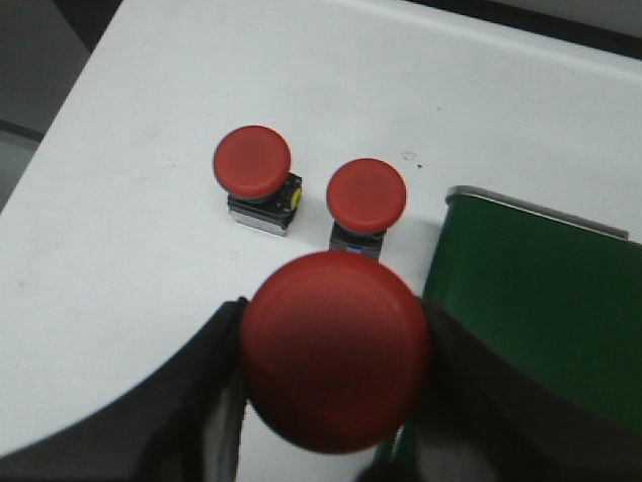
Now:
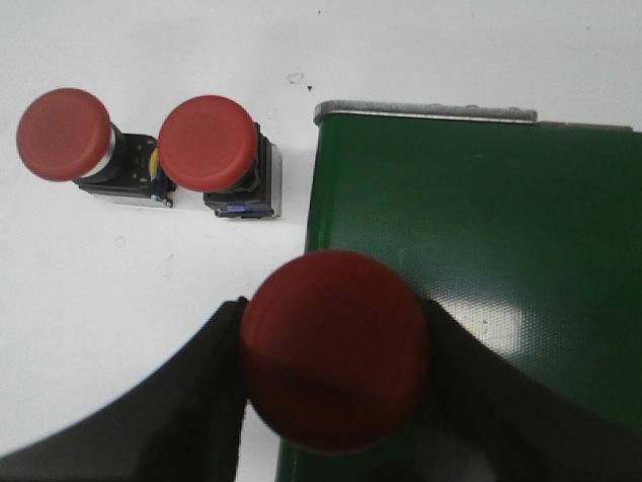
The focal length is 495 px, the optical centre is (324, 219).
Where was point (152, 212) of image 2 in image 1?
[267, 236]
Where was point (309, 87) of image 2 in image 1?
[419, 165]
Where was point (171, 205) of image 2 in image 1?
[285, 234]
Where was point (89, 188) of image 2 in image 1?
[234, 206]
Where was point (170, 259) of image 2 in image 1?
hidden
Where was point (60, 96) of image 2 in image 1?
[256, 131]
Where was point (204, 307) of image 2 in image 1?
hidden
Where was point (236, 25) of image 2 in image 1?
[367, 102]
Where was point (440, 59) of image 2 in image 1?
[531, 170]
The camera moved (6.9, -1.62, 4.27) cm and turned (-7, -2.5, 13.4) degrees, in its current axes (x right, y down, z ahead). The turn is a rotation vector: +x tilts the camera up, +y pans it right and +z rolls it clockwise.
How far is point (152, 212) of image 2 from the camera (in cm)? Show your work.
In image 1: (267, 236)
Lens distortion: small
With the camera's turn undone = (267, 236) rotated by (7, 2.5, -13.4) degrees = (287, 186)
Shift in x = 287 - 152 = 135 px
Pixels from centre = 287 - 324 = -37 px
Depth = (focal length · move right - pixels from centre · move ahead) / shift = (495 · 6.9 - (-37) · 4.27) / 135 = (3415.5 - (-157.99)) / 135 = 3573.49 / 135 = 26.5 cm
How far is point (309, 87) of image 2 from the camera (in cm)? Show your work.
In image 1: (419, 165)
Lens distortion: small
With the camera's turn undone = (419, 165) rotated by (7, 2.5, -13.4) degrees = (421, 78)
Shift in x = 421 - 309 = 112 px
Pixels from centre = 421 - 324 = 97 px
Depth = (focal length · move right - pixels from centre · move ahead) / shift = (495 · 6.9 - 97 · 4.27) / 112 = (3415.5 - 414.19) / 112 = 3001.31 / 112 = 26.8 cm
